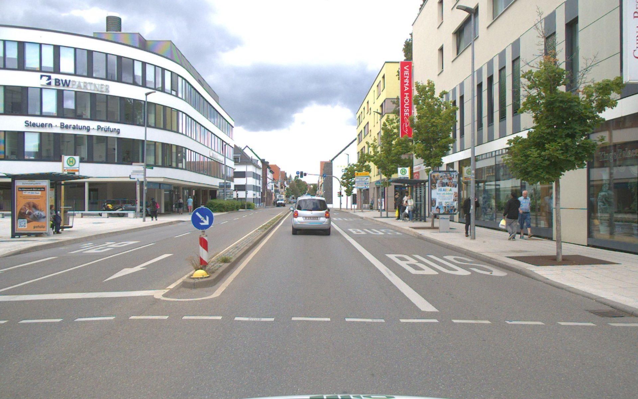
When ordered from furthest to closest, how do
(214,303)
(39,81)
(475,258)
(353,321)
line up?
(39,81), (475,258), (214,303), (353,321)

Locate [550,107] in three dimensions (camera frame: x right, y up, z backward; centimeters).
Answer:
(554, 207, -1315)

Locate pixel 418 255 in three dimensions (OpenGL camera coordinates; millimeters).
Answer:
(2631, -1579, -15010)

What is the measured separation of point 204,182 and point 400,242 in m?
54.1

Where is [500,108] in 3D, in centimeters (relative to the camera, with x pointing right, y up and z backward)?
(797, 379, -2431)

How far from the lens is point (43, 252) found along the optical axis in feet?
55.0

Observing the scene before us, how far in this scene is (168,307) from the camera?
7.60 meters

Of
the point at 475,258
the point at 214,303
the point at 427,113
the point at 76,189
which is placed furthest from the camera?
the point at 76,189

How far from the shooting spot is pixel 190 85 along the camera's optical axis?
207ft

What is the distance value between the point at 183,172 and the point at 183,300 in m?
53.0

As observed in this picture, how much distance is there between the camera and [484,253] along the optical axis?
1450 cm

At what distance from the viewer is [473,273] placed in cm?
1157

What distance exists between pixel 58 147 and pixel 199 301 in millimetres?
44997

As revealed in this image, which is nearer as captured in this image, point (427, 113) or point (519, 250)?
point (519, 250)

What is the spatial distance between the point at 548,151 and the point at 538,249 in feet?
13.6

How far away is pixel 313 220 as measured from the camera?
21.9 m

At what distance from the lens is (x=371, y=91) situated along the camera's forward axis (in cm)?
7319

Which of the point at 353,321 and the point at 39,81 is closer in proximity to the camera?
the point at 353,321

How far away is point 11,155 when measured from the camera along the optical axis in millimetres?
46763

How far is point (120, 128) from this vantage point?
50.4 metres

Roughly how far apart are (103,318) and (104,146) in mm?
51451

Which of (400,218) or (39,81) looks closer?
(400,218)

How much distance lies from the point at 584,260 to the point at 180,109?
170 feet
